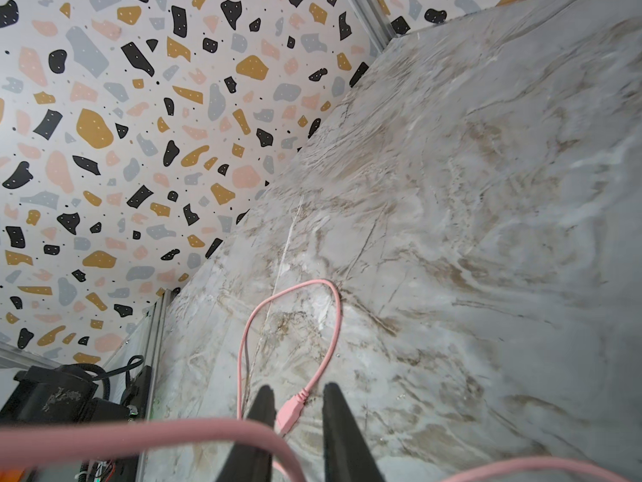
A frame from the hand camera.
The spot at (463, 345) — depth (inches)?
Roughly 7.7 inches from the viewpoint.
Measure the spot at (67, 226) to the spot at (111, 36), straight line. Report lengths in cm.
About 35.2 centimeters apart.
